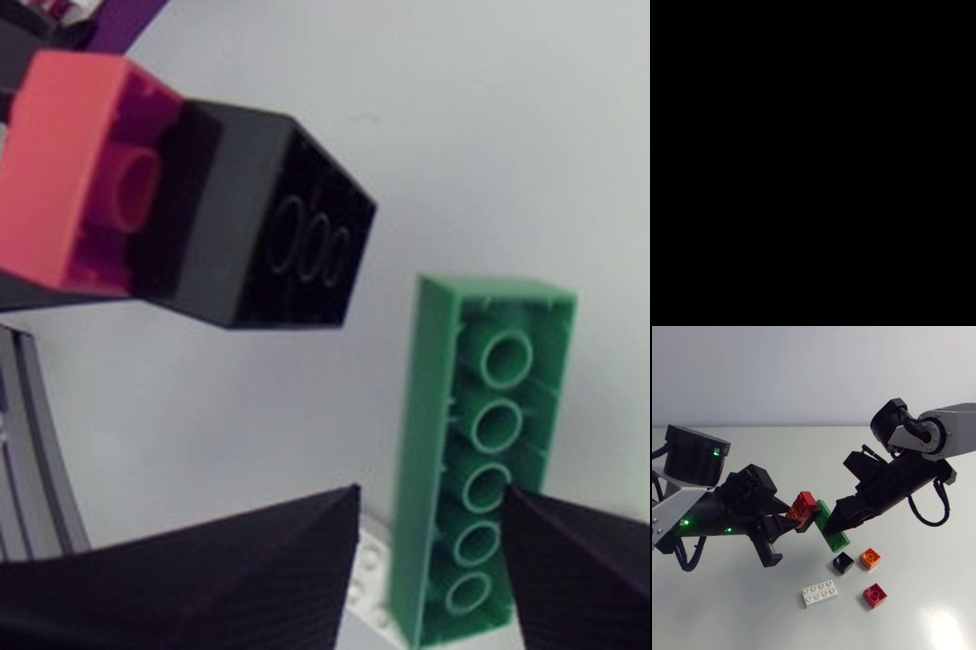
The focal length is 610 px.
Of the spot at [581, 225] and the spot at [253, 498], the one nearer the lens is the spot at [581, 225].
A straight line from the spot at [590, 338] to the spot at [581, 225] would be 46 mm long.
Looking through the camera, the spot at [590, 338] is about 208 mm away.
